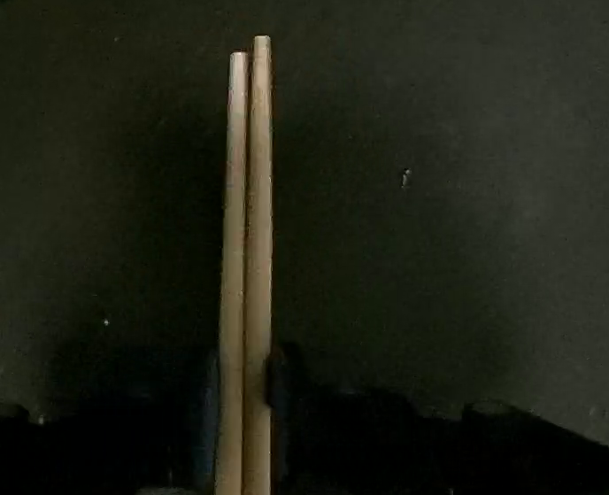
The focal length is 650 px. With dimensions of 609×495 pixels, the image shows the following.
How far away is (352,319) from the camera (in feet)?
0.644

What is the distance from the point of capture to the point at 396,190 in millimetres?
212

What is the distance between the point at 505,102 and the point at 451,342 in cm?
9.0

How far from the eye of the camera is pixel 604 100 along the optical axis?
233mm

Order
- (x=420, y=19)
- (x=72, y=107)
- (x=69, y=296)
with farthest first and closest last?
(x=420, y=19)
(x=72, y=107)
(x=69, y=296)

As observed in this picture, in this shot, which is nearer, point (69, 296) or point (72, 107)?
point (69, 296)

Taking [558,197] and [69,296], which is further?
[558,197]

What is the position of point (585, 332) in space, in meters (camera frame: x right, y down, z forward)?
(0.093, 0.029, 0.203)

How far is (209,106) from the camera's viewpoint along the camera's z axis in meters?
0.214

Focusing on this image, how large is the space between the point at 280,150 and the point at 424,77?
0.199ft

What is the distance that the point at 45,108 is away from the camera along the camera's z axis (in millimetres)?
209

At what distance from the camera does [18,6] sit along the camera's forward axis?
22.1 centimetres

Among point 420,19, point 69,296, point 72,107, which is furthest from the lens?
point 420,19

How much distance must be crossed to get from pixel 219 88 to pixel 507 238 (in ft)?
0.356

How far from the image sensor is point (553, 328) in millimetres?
202

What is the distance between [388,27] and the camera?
23.3 centimetres

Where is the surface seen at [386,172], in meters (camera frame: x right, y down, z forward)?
(0.027, -0.024, 0.214)

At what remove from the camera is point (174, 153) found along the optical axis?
208mm

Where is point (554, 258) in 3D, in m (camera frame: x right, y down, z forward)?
(0.084, 0.004, 0.210)

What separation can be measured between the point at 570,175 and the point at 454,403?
3.61 inches

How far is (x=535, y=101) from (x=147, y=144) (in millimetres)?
140
